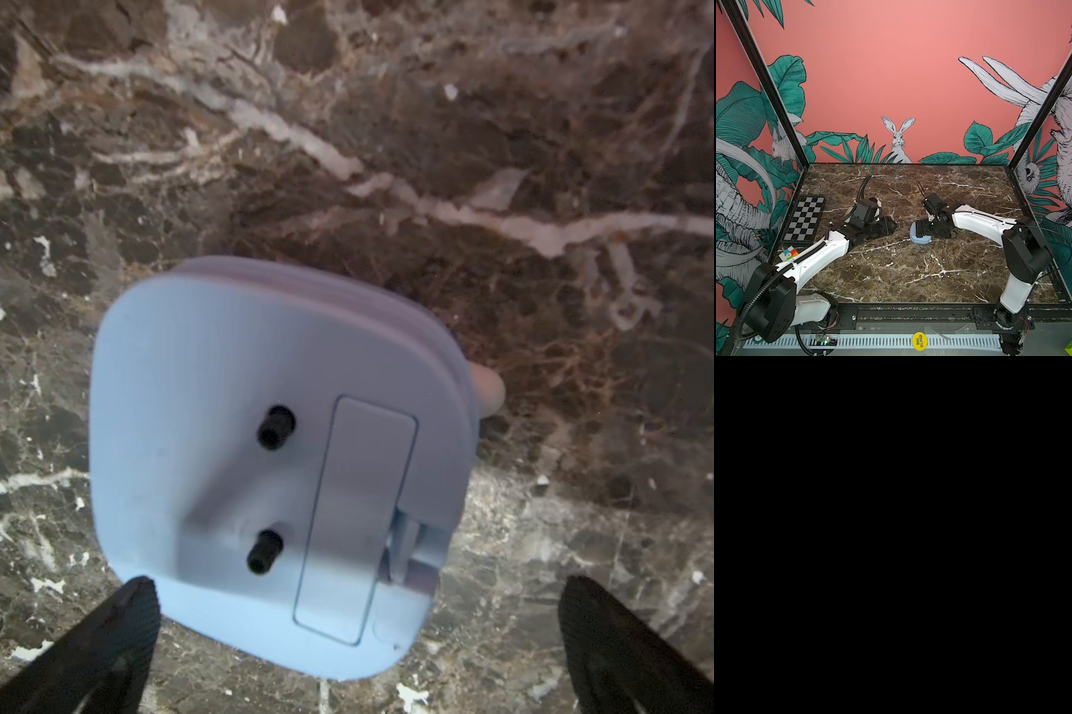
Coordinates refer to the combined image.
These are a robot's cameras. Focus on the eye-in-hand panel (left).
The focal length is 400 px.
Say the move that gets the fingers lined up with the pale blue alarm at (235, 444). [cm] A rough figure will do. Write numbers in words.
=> three centimetres to the left, three centimetres up
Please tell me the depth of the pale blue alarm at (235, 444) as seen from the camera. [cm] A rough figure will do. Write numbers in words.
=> nine centimetres
